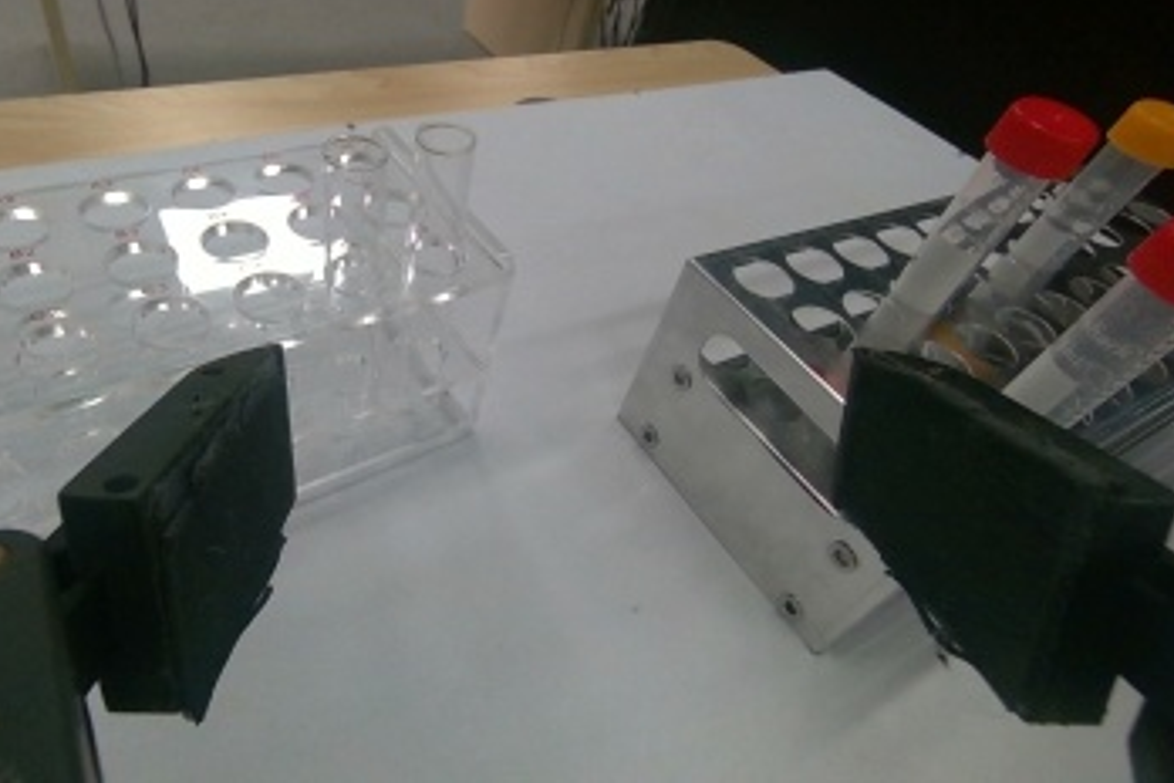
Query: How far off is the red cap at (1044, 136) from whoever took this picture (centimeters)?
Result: roughly 17.5 centimeters
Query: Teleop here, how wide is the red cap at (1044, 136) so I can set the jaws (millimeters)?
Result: roughly 21 millimeters
